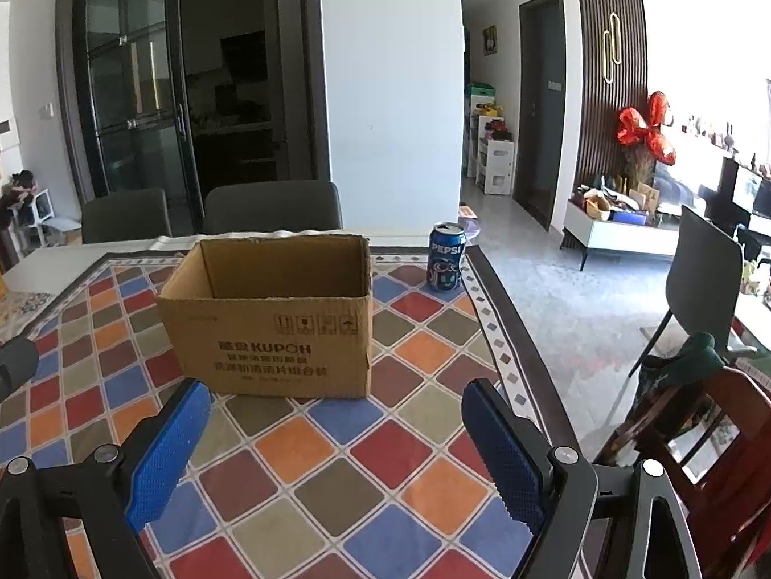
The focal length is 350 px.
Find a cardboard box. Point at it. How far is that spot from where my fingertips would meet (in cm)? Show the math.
Where the fingertips would meet: pixel (338, 377), depth ~ 12.9 cm
Cardboard box: pixel (259, 316), depth ~ 34.1 cm
Forward = object depth - fingertip depth = 34.1 - 12.9 = 21.2 cm
Right of the fingertips ~ -7.6 cm
Down from the fingertips ~ -0.1 cm
Distance = sqrt(forward**2 + right**2 + down**2) = sqrt(21.2**2 + (-7.6)**2 + (-0.1)**2) = 22.5 cm
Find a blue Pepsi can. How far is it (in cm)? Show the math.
Pixel: (446, 239)
Opposite edges: (443, 291), (449, 222)
Size in the image = sqrt((449 - 443)**2 + (291 - 222)**2) = 69 px
Physical size ~ 11.8 cm
Depth = focal length * physical size / size in the image = 350 * 11.8 / 69 = 59.9 cm
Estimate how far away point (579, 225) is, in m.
1.971
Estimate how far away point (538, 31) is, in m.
2.221
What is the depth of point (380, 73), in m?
1.276
